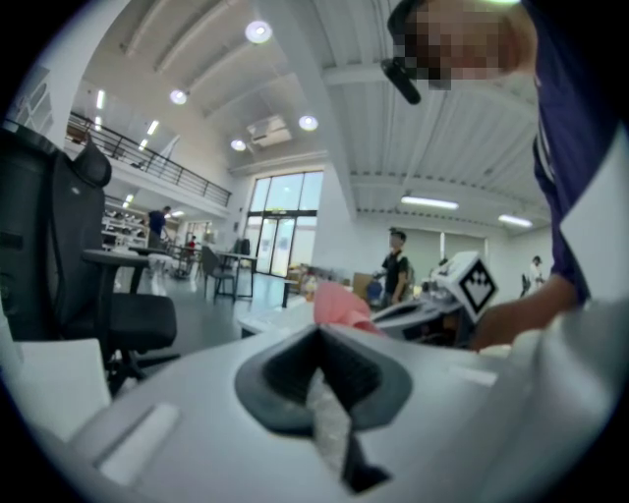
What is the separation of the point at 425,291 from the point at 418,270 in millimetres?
4471

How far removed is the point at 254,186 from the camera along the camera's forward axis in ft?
18.12

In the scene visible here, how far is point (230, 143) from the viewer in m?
4.51

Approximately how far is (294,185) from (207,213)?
352.3 cm

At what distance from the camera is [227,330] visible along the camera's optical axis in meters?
1.19

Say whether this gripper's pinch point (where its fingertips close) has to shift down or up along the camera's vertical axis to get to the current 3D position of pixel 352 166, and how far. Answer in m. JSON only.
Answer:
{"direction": "up", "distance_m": 1.575}

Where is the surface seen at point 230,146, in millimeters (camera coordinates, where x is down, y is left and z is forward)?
(-4182, 3359, 4609)

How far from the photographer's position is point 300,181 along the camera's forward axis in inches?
199.39

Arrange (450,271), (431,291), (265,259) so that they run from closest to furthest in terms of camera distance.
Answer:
1. (450,271)
2. (431,291)
3. (265,259)

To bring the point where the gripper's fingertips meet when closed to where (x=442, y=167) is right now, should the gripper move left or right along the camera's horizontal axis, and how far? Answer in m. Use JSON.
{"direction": "right", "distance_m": 2.074}

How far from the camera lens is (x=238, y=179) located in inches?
219.25

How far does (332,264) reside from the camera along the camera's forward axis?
161.79 inches

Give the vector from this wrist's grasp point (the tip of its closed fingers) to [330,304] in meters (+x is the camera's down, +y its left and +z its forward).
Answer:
(0.002, -0.008, 0.043)

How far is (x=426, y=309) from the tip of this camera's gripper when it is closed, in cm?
15.5

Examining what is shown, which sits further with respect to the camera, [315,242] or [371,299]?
[315,242]

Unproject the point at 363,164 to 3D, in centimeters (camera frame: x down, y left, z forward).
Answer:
(-151.2, -80.9, 224.7)

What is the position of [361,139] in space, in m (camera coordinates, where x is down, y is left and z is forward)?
(-1.585, -0.630, 1.710)

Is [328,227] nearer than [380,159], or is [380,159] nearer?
[380,159]

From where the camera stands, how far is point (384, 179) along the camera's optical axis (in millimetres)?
2393

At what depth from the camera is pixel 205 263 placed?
1727 mm

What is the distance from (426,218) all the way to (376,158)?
2.87 metres

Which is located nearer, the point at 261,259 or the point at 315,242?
the point at 315,242

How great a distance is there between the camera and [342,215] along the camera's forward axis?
13.890ft

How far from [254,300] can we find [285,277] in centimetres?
244.5

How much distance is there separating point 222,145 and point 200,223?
3148 mm

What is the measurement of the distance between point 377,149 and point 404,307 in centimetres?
243.8

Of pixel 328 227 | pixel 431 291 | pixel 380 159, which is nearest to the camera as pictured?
pixel 431 291
